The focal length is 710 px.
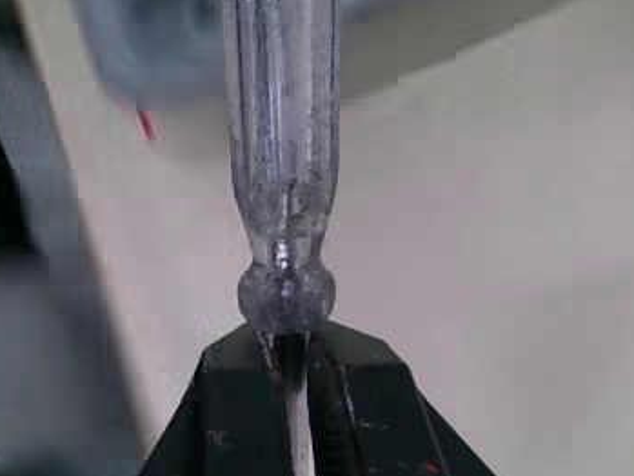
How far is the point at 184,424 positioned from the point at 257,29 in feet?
0.166

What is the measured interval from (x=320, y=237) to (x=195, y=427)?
1.42 inches

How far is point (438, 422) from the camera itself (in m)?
0.071

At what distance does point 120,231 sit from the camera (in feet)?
0.684

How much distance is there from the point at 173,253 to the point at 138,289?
0.016m

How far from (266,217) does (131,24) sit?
12.2 cm

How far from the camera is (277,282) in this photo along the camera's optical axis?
9.2 cm

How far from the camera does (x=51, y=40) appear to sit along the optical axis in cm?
21.9

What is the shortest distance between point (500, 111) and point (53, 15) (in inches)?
5.53

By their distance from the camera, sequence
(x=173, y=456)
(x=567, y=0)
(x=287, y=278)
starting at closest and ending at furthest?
(x=173, y=456)
(x=287, y=278)
(x=567, y=0)

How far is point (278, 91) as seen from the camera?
92 mm

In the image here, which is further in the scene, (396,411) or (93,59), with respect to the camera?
(93,59)

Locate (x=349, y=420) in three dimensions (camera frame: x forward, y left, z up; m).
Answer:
(0.069, -0.003, -0.018)

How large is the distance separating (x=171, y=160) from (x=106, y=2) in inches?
1.83

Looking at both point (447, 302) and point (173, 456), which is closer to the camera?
point (173, 456)

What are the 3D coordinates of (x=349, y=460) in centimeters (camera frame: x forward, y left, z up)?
(6.5, -0.3, -2.1)

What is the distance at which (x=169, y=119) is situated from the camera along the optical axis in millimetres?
201

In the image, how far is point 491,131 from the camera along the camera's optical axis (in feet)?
0.551

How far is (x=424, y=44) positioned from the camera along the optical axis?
17.3 cm

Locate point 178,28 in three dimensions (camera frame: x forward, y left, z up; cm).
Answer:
(19.0, 3.7, 5.6)

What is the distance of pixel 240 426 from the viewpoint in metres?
0.066

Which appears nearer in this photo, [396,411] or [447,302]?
[396,411]

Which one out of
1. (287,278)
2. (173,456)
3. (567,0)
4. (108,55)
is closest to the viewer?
(173,456)
